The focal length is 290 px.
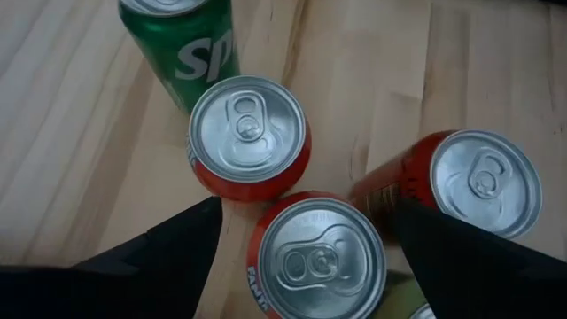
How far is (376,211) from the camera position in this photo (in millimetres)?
181

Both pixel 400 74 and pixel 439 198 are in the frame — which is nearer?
pixel 439 198

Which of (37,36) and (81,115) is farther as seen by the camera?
(37,36)

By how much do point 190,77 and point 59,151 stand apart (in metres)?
0.15

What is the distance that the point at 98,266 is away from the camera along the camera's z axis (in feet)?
0.19

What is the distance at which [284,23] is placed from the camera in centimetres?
29.9

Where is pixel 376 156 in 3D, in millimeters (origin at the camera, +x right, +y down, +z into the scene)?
(84, -5, 263)

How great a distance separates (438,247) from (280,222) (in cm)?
6.3

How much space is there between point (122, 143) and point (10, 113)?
10.6 cm

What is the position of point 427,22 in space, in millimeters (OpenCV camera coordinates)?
(155, -152, 310)

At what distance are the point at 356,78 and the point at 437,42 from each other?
103 mm

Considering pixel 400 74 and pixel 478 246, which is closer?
pixel 478 246

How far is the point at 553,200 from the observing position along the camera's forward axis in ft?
0.86

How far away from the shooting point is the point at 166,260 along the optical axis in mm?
66

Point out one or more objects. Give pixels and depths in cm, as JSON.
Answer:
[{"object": "orange can", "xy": [320, 257], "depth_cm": 11.8}, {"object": "green can", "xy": [182, 40], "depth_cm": 16.3}, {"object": "red can", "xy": [248, 137], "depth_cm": 13.5}]

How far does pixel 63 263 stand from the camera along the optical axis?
223 millimetres

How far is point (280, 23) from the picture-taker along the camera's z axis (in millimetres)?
299

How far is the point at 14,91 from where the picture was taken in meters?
0.26
